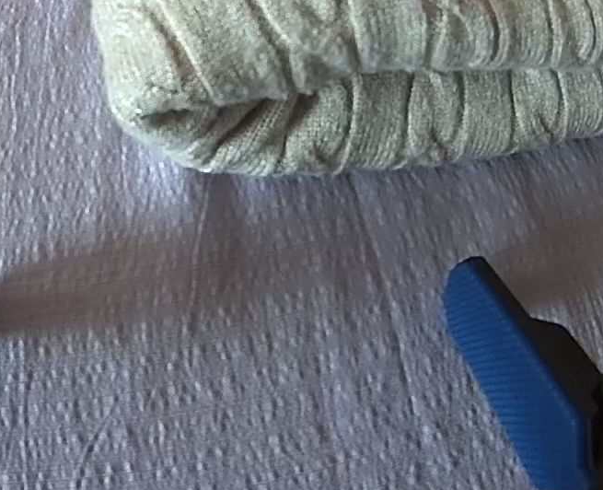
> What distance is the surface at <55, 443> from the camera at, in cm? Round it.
Estimated at 10 cm.
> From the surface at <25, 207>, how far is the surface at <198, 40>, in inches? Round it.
Just about 2 in.
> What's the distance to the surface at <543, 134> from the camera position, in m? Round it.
Close to 0.13 m.
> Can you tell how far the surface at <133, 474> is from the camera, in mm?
I'd say 99 mm.
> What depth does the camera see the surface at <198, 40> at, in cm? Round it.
I'd estimate 9 cm.
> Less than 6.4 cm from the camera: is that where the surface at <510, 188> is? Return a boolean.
false
